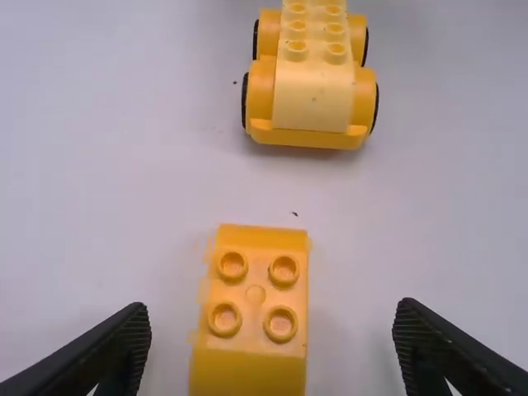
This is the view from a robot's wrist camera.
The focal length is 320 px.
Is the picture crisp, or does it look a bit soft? The picture looks slightly soft, though the objects are still easy to make out.
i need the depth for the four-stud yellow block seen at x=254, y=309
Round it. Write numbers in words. Nine centimetres.
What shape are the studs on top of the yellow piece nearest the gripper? Round
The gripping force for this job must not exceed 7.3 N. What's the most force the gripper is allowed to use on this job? 7.3 N
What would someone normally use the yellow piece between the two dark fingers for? Building toy models
